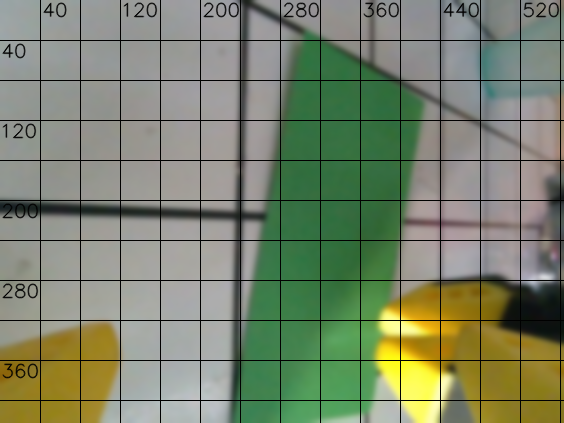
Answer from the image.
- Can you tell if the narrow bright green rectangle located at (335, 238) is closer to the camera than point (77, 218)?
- No
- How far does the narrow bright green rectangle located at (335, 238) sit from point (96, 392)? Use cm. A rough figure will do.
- 14 cm
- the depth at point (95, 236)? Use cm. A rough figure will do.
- 12 cm
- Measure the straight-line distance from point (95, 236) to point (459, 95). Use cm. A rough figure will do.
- 32 cm
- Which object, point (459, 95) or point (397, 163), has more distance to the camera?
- Point (459, 95)
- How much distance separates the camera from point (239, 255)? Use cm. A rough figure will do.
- 16 cm
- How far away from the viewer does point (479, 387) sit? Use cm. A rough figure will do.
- 8 cm
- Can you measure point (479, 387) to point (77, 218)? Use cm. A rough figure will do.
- 13 cm
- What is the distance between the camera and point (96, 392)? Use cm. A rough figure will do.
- 8 cm
